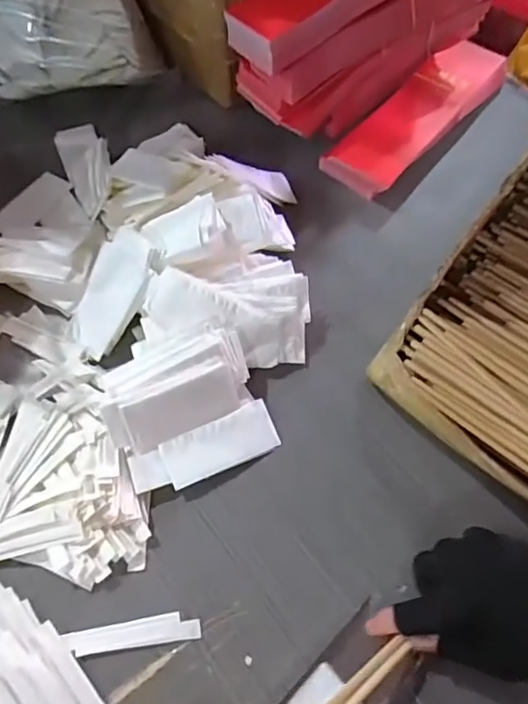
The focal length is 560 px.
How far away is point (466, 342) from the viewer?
0.472m

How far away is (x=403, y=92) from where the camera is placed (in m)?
0.665

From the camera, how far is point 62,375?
0.506 metres

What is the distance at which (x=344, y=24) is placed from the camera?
1.934 ft

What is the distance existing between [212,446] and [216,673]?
168 millimetres

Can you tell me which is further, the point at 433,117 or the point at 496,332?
the point at 433,117

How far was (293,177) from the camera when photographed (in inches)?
25.19

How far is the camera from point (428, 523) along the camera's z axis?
0.458 meters

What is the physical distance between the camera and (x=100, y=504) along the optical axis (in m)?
0.441

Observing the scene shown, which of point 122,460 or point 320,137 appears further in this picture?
point 320,137

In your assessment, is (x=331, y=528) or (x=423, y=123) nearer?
(x=331, y=528)

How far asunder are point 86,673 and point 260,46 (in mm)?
572

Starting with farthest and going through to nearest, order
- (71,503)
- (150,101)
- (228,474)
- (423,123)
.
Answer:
(150,101)
(423,123)
(228,474)
(71,503)

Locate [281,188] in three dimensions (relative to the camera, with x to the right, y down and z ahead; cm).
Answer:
(2.0, -18.3, 62.6)

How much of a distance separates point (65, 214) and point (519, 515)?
0.530 metres

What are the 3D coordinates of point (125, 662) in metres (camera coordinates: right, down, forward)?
(-0.102, 0.228, 0.412)

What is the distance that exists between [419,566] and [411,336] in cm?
18.6

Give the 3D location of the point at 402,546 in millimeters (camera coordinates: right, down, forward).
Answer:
(111, 155, 448)

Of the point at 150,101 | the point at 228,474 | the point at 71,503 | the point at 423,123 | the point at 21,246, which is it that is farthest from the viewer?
the point at 150,101

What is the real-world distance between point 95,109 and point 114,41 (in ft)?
0.284

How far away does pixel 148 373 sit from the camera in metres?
0.468

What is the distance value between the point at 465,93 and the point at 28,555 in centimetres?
67.5

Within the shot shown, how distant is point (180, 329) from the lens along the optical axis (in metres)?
0.500
